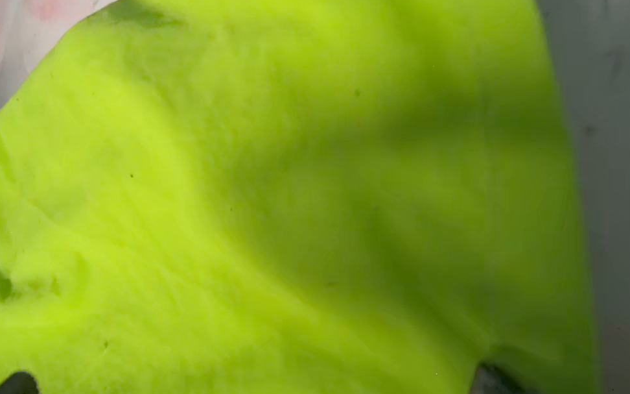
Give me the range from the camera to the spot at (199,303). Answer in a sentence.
I'd estimate 153mm.

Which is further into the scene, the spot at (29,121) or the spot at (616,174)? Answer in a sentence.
My answer is the spot at (29,121).

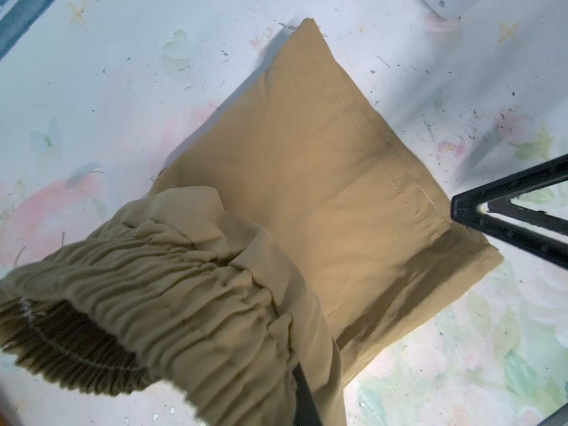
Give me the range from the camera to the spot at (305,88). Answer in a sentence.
I'd estimate 256mm.

